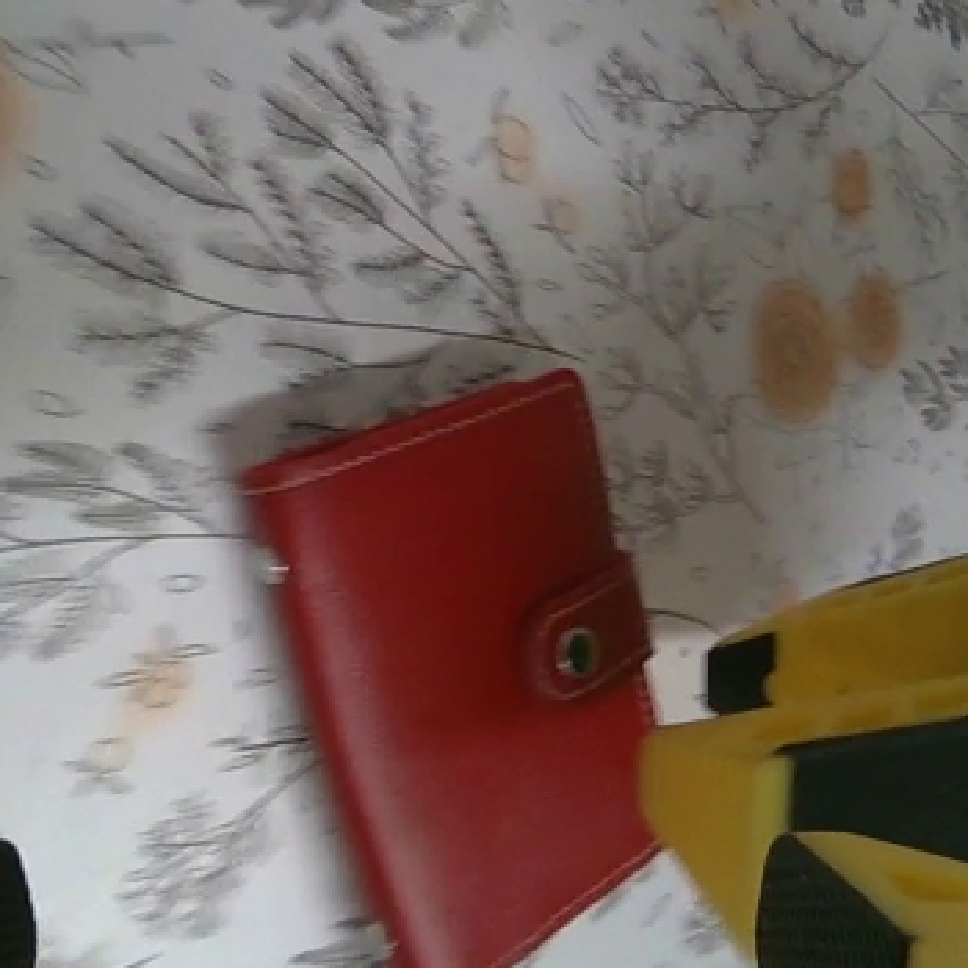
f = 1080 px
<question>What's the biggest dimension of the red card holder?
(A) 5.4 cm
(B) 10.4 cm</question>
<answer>(B) 10.4 cm</answer>
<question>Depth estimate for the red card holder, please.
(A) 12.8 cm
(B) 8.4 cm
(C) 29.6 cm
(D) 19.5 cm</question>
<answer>(D) 19.5 cm</answer>
